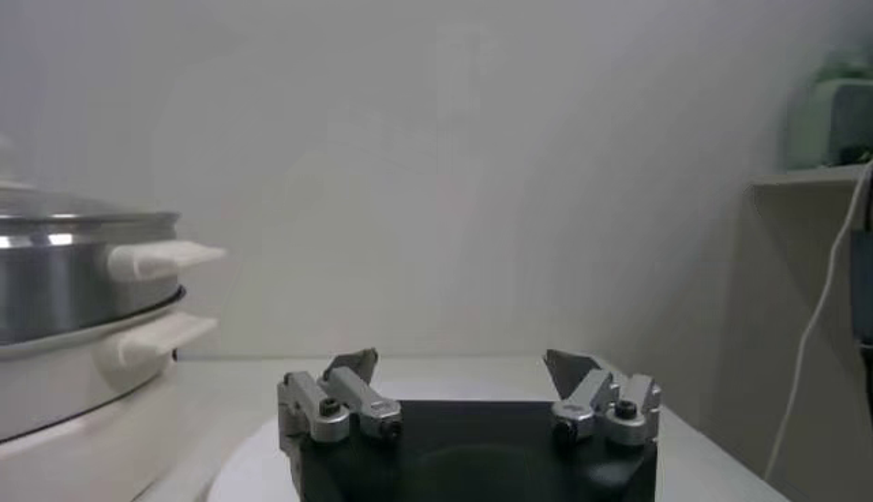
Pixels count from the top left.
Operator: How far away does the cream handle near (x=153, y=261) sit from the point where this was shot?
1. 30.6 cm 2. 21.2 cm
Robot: 1
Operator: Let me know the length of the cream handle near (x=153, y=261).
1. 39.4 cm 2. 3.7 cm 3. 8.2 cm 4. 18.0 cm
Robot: 3
